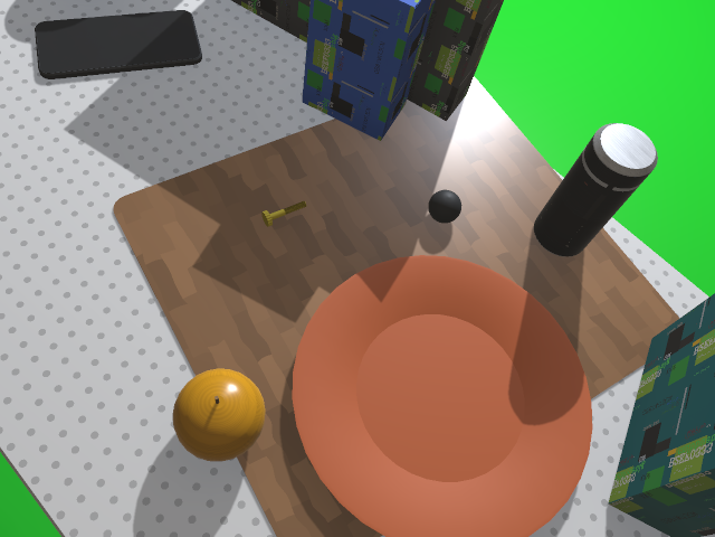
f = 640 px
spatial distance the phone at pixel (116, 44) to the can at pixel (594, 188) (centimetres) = 48.5
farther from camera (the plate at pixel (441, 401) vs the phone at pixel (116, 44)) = phone
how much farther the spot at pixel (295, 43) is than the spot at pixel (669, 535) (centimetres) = 20.6
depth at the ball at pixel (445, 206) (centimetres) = 58.2
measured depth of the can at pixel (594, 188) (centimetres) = 51.7
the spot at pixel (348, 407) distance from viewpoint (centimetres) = 50.2
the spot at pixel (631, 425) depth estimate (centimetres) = 52.7
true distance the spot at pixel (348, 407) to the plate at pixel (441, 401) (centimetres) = 7.7
